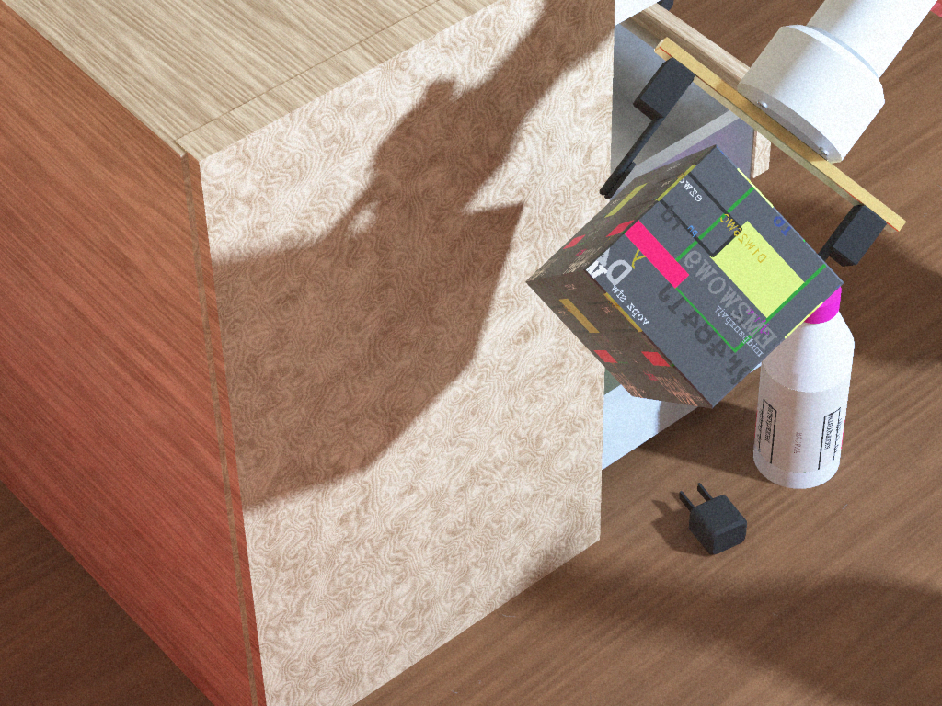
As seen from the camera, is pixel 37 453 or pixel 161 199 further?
pixel 37 453

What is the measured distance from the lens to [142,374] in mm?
1290

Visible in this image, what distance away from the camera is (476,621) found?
4.909 ft

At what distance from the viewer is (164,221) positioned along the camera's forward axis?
1.170 meters

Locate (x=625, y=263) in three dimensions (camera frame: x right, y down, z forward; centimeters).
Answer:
(6.2, -3.6, 104.4)

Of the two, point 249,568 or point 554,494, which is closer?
point 249,568

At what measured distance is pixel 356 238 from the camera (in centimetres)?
121.9

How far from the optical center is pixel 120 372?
131.4 cm

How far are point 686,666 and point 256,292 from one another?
41.0cm

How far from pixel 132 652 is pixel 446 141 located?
419 mm

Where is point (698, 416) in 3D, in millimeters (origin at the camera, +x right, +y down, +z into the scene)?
(140, 39, 1604)

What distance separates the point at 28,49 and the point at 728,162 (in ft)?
1.145

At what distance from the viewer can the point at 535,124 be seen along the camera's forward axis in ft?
4.140

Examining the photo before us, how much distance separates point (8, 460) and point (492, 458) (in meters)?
0.317

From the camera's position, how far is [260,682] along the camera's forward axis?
54.60 inches

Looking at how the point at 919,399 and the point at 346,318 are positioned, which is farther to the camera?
the point at 919,399

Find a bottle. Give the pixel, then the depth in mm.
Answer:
(805, 401), 1507 mm

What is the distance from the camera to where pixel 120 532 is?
1.441m
